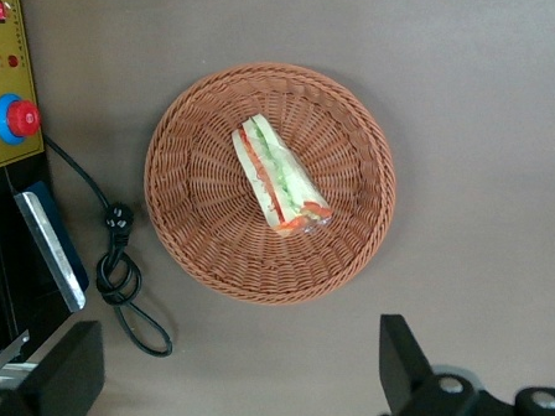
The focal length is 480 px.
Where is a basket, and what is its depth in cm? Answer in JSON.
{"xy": [211, 225], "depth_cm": 61.1}
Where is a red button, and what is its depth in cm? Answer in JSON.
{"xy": [24, 118], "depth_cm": 54.2}
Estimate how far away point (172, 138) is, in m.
0.571
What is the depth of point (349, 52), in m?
0.576
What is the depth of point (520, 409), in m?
0.102
